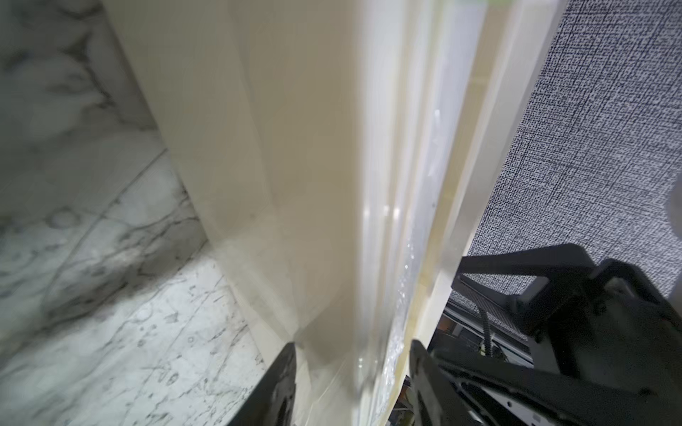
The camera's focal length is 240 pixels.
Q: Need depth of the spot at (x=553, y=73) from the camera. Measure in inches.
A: It's about 14.2 inches away.
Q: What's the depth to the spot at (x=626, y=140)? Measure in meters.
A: The depth is 0.347 meters.
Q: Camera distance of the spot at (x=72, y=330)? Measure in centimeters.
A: I'd estimate 7.1 centimeters.
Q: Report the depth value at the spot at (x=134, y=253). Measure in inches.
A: Somewhere near 3.0 inches.
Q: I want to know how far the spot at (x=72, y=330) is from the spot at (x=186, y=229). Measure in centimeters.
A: Around 3.9 centimeters.
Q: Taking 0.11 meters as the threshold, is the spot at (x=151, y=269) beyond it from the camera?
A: No
